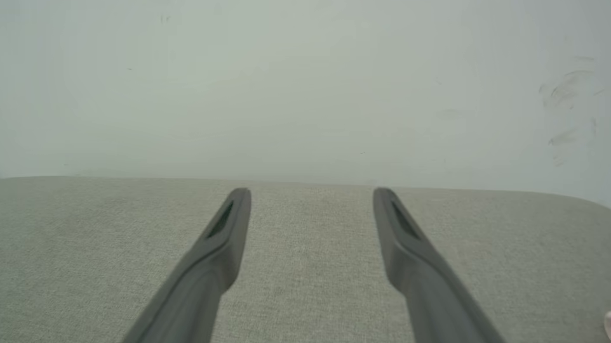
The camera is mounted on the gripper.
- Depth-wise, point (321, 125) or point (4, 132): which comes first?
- Point (321, 125)
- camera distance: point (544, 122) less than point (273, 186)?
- No
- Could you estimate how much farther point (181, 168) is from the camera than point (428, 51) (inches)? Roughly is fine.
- Approx. 7 in
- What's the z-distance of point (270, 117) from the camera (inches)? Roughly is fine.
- Approx. 25 in
